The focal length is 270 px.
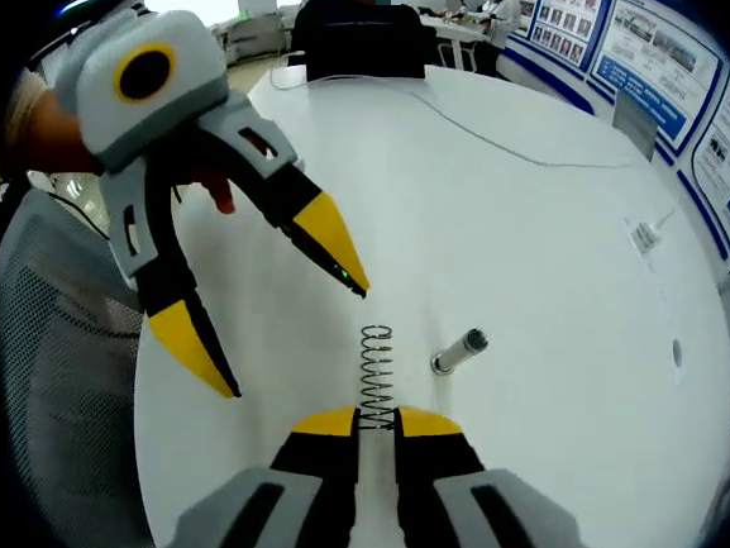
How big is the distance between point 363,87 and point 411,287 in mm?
370

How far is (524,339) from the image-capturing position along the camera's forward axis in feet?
0.549

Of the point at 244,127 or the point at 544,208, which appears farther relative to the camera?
the point at 544,208

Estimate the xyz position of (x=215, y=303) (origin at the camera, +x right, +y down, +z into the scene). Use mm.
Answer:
(-112, 21, 177)

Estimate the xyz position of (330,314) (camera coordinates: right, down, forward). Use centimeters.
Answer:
(-2.3, 2.7, 17.6)

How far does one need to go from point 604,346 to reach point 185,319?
0.298 meters

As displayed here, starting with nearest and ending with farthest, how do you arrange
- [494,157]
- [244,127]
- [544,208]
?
1. [244,127]
2. [544,208]
3. [494,157]

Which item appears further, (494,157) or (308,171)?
(494,157)

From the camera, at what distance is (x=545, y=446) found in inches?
4.98

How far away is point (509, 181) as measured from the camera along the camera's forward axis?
0.834 ft

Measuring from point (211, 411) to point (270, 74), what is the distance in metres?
0.613

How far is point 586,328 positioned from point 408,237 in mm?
179

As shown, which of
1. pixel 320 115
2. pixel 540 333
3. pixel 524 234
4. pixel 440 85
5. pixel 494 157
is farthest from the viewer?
pixel 440 85

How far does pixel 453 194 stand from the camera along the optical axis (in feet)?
0.779

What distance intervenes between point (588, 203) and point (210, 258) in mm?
436

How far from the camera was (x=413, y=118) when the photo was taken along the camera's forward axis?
31.3cm

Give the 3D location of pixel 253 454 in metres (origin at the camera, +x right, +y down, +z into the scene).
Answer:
(-0.071, 0.110, 0.127)

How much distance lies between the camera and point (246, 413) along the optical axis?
0.141 meters

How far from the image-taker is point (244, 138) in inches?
4.46

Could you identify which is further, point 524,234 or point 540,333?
point 524,234

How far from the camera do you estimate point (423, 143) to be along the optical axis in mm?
280

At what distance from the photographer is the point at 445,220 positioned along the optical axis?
21.9cm

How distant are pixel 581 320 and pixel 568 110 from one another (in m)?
0.659
